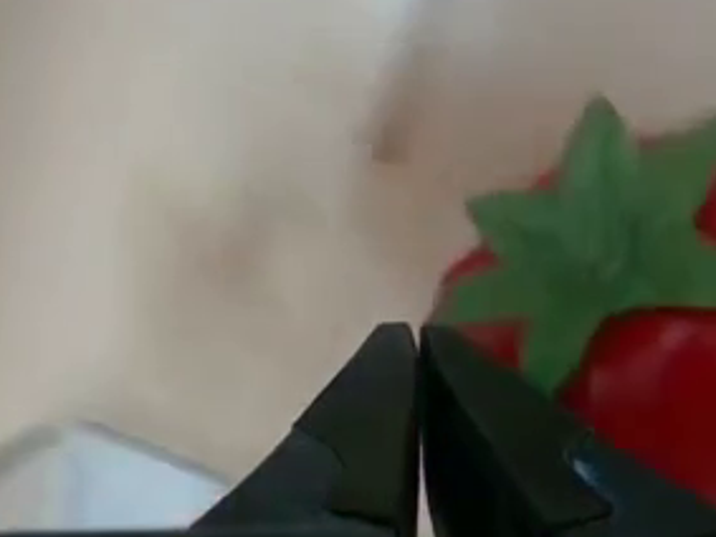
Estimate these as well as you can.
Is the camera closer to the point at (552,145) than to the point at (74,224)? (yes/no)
yes
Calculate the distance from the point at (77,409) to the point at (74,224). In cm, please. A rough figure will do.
about 5 centimeters
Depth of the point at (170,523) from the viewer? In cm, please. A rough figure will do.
about 19 centimeters
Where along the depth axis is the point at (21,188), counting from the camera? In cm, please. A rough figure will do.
about 17 centimeters
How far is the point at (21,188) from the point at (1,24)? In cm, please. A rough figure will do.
about 3 centimeters
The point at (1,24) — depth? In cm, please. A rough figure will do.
about 16 centimeters
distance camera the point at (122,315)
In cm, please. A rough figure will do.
about 18 centimeters
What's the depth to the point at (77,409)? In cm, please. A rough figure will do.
about 19 centimeters
